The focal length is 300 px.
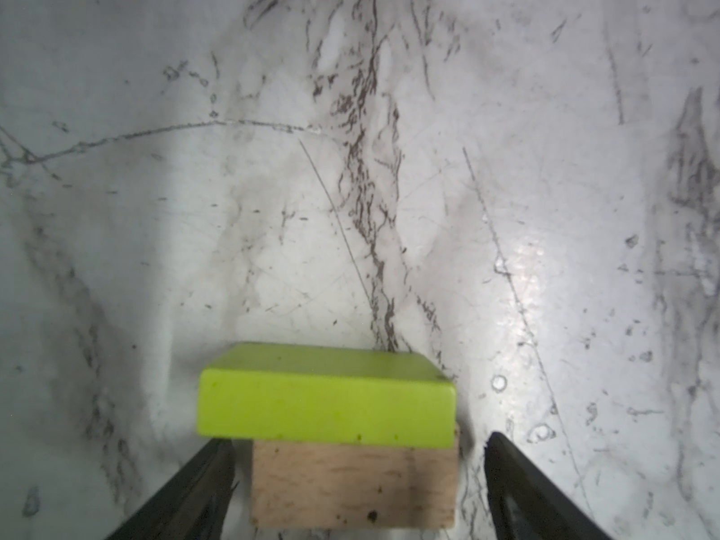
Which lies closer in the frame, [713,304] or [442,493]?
[442,493]

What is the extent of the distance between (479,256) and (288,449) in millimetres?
81

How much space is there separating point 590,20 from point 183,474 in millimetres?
182

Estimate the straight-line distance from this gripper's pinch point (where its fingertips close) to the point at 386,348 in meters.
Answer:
0.03

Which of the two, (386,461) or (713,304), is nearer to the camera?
(386,461)

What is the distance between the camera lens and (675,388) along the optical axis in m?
0.11

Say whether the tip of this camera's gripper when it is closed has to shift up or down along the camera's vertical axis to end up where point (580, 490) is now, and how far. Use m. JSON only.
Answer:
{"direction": "down", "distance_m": 0.019}

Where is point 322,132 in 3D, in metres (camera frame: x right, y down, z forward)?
(-0.012, -0.042, 0.099)

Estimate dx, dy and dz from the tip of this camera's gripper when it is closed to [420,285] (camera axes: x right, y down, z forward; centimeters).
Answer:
(2.2, -4.8, 0.8)

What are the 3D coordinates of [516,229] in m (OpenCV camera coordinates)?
(0.053, -0.013, 0.103)

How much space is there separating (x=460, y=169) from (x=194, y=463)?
113mm

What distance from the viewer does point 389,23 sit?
10.1cm

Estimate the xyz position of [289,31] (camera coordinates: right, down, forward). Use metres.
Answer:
(-0.023, -0.072, 0.099)

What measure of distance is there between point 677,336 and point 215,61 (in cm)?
17.9

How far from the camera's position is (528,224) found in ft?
0.34

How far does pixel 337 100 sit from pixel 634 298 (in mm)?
120

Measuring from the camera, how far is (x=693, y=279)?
0.11 meters

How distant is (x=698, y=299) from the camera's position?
0.11 m

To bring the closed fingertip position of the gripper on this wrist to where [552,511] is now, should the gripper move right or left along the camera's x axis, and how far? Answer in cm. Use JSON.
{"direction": "right", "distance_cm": 4.1}

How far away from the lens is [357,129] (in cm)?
10.0

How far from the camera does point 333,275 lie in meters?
0.10

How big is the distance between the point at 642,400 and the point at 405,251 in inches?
3.84

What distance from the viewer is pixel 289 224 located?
9.8cm

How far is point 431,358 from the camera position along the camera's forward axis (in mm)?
101
